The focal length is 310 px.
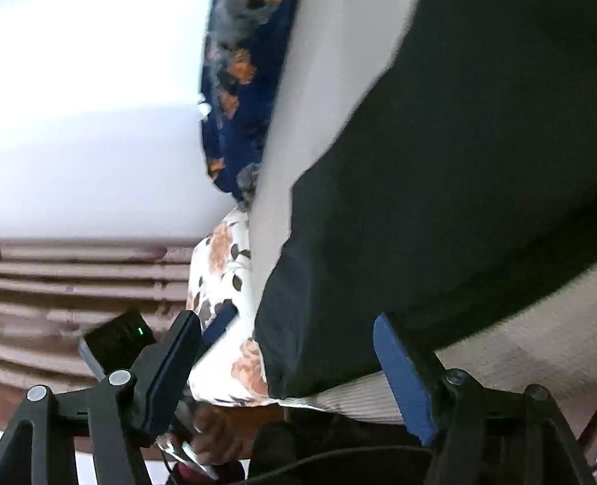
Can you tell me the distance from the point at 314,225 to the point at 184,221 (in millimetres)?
1015

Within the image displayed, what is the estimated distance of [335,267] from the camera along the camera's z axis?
282 millimetres

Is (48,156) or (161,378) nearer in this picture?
(161,378)

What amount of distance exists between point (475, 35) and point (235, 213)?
2.981 ft

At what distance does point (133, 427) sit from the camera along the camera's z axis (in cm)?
6.3

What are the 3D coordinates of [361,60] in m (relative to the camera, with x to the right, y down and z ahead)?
(0.059, -0.164, 0.241)

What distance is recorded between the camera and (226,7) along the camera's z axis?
410 millimetres

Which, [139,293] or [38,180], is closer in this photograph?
[38,180]

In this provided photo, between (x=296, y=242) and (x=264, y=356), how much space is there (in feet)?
0.794

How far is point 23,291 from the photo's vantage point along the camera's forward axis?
98.4cm

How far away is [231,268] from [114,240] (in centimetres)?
74.4

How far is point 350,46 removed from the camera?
0.259 metres

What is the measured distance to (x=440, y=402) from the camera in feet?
0.245

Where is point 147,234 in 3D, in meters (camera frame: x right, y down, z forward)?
(-0.673, -0.032, 1.260)

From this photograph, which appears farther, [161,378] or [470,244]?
[470,244]

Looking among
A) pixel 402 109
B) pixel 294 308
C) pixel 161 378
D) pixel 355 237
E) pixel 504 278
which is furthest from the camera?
pixel 294 308

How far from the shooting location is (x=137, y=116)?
738 mm

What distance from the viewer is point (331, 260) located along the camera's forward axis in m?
0.290

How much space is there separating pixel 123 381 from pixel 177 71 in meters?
0.781

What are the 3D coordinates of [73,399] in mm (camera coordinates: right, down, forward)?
(-68, 49, 67)

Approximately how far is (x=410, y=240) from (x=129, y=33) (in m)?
0.749

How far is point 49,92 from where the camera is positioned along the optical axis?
1.858ft

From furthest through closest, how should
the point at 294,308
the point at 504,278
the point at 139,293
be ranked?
the point at 139,293
the point at 294,308
the point at 504,278
